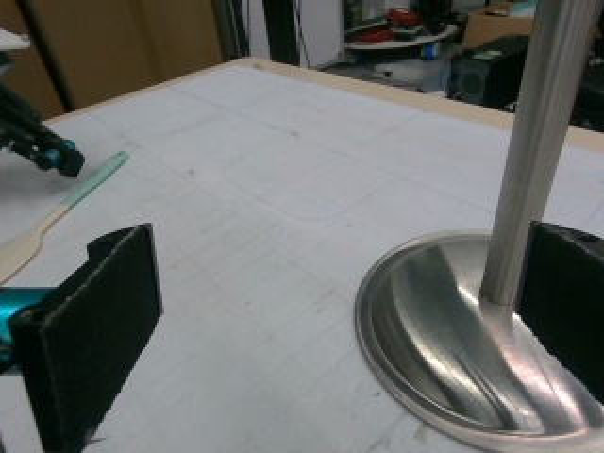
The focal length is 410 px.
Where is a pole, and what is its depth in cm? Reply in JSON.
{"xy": [538, 153], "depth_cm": 15.7}
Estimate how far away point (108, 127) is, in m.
0.53
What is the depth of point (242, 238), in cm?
30.0
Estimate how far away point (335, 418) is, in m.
0.18
